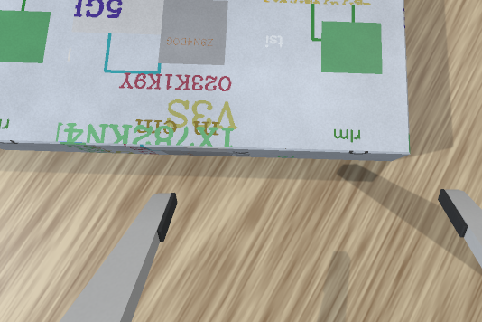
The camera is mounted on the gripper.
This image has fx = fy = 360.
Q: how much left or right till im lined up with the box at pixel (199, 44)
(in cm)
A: Left by 4.7 centimeters
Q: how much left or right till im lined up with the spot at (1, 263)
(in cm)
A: Left by 14.5 centimeters
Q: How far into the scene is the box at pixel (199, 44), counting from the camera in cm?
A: About 16.7 centimeters
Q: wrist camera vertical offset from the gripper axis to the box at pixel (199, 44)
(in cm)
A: Up by 3.0 centimeters
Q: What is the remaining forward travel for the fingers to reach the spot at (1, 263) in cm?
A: About 2.7 centimeters
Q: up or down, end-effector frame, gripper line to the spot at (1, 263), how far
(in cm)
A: Down by 6.3 centimeters
